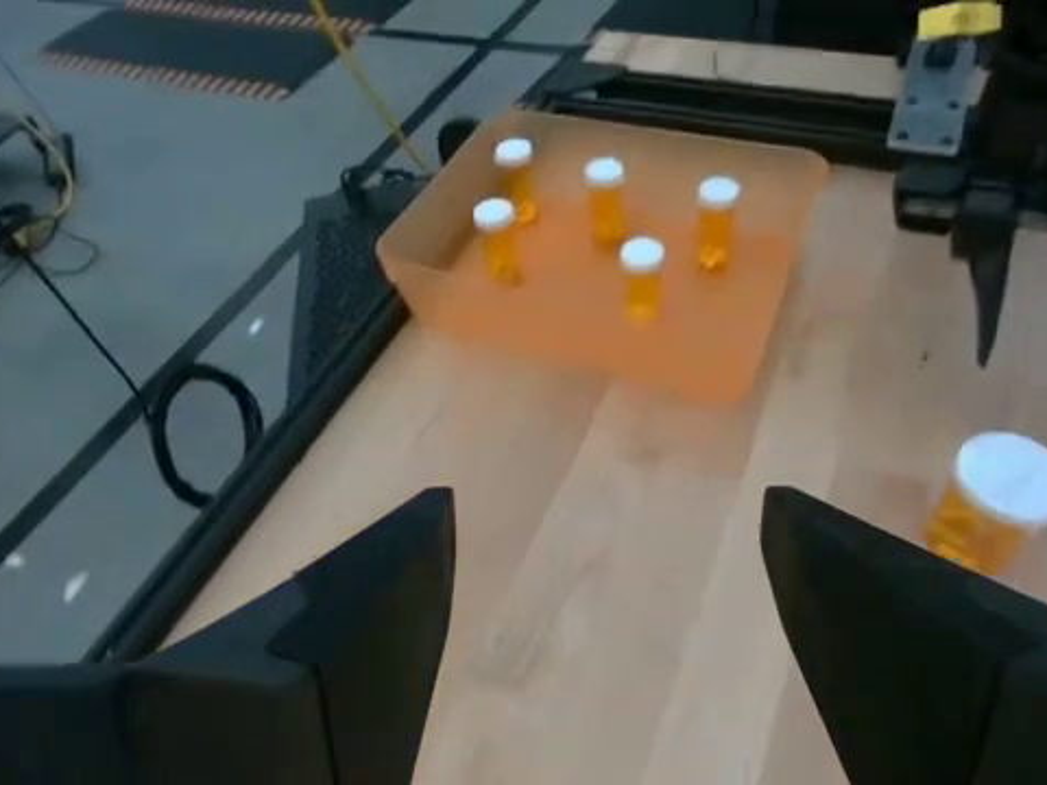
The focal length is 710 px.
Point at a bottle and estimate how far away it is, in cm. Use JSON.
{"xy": [515, 149], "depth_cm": 51.2}
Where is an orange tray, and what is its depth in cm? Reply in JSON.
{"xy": [555, 319], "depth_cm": 42.1}
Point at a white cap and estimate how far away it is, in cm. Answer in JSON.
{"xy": [1011, 472], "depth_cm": 30.5}
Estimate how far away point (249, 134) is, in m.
2.366
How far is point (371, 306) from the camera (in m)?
0.484
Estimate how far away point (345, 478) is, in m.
0.422
